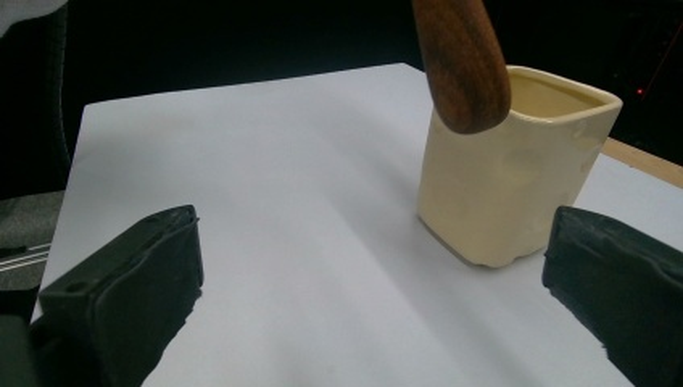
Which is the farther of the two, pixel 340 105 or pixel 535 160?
pixel 340 105

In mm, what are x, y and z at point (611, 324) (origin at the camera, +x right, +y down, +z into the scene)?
(52, 25, 67)

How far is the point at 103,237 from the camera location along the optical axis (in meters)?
0.25

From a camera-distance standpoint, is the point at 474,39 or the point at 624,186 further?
the point at 624,186

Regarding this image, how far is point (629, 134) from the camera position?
1.64 meters

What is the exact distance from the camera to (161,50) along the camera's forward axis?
2.710 ft

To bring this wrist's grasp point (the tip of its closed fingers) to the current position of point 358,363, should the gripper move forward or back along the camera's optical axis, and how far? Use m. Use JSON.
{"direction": "forward", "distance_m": 0.067}

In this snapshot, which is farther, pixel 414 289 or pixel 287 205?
pixel 287 205

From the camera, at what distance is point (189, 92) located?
0.48 m

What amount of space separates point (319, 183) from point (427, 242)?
0.11 meters

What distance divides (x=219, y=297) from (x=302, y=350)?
2.50 inches

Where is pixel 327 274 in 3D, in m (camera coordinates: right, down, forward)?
(-0.008, 0.052, 0.228)

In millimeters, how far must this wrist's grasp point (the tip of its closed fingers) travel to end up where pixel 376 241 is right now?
146

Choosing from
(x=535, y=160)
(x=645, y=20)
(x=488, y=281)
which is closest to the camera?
(x=535, y=160)

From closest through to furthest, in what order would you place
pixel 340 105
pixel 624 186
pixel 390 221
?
pixel 390 221 → pixel 624 186 → pixel 340 105

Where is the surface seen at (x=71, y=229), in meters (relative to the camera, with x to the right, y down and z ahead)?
(-0.201, 0.026, 0.260)

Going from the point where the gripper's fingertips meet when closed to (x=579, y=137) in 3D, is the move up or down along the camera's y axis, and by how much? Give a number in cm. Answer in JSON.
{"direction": "up", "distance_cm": 3.8}

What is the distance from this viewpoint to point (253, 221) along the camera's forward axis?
0.27 m

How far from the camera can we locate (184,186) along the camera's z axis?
1.007ft

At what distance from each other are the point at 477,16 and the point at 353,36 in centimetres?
84.9

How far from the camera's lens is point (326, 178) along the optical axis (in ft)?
1.06

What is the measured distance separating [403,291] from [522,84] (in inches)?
6.47

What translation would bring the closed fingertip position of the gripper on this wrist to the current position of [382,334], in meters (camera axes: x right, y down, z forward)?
(0.015, 0.069, 0.081)

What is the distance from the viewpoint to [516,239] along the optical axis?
8.41 inches

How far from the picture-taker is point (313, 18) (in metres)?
0.86

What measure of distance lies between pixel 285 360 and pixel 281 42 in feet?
2.75

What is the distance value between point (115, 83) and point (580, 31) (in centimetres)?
158.1
